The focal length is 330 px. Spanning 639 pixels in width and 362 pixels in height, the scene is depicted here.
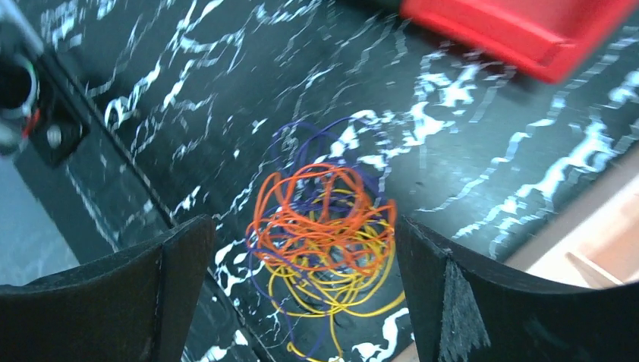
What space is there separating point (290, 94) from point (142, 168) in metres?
0.18

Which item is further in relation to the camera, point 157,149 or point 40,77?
point 40,77

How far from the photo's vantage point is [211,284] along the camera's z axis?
32.1 centimetres

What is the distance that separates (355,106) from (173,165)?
0.633ft

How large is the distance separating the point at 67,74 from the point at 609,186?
0.53 meters

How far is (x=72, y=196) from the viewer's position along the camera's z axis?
37.1cm

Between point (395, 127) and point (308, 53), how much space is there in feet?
0.34

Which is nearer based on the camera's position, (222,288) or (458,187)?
(458,187)

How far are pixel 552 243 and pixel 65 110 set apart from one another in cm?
48.7

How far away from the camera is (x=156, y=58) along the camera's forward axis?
13.54 inches

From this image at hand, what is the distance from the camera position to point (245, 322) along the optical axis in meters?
0.31

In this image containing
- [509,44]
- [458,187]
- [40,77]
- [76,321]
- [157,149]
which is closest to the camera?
[76,321]

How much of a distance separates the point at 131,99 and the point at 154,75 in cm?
3.7

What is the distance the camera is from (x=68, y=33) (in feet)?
1.24

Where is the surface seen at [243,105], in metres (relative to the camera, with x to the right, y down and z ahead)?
(-0.072, -0.072, 0.314)

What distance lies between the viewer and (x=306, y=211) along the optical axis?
294 millimetres

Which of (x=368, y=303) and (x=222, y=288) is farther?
(x=222, y=288)

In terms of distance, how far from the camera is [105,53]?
14.28 inches

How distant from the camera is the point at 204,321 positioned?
322 mm

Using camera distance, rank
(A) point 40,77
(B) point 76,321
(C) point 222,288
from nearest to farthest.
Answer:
(B) point 76,321, (C) point 222,288, (A) point 40,77

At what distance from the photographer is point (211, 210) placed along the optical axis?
32.2 centimetres

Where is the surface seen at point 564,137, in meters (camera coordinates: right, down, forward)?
(0.182, -0.032, 0.243)

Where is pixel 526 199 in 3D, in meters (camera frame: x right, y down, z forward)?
(0.157, 0.014, 0.248)
